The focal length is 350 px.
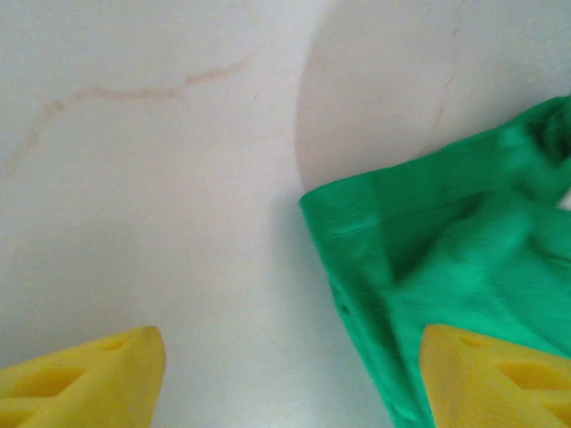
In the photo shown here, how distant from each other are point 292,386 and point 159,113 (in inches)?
4.60

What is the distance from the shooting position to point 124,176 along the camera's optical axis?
11.8cm

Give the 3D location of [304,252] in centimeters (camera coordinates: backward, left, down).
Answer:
(-14.9, -0.8, 1.7)

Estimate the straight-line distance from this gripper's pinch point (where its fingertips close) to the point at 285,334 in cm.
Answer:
5.0

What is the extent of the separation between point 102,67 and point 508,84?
25.2 cm

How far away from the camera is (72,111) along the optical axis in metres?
0.113

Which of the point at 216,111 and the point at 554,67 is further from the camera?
the point at 554,67

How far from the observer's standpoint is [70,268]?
10.8 centimetres

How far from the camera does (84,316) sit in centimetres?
10.9

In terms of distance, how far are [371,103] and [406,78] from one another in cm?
3.3

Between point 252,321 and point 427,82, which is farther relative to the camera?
point 427,82

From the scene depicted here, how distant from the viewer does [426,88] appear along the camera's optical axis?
0.198 meters

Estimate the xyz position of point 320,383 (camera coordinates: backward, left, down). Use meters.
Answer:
(-0.147, -0.015, 0.072)

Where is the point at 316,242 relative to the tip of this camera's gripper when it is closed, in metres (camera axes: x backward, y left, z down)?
(-0.037, -0.010, -0.024)

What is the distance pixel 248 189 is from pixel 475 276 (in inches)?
3.64

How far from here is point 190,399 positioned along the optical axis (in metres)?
0.121

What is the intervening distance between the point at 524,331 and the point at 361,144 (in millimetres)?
102

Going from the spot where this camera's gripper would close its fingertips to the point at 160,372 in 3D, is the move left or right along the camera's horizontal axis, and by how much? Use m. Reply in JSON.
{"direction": "left", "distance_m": 0.035}

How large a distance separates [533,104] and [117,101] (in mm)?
277

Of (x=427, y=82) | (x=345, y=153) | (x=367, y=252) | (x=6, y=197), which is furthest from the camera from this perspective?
(x=427, y=82)

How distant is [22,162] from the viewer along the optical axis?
10.5cm

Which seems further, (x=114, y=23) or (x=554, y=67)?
(x=554, y=67)

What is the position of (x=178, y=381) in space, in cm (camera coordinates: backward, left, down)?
(-12.0, 3.7, 5.8)

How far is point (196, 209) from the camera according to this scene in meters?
0.129

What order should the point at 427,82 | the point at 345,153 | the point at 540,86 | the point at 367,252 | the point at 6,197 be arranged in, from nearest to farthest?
the point at 6,197 → the point at 367,252 → the point at 345,153 → the point at 427,82 → the point at 540,86

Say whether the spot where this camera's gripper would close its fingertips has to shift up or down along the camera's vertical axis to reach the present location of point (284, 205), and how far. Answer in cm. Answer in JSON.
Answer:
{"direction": "up", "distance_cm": 3.8}

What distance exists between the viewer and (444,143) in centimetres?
20.1
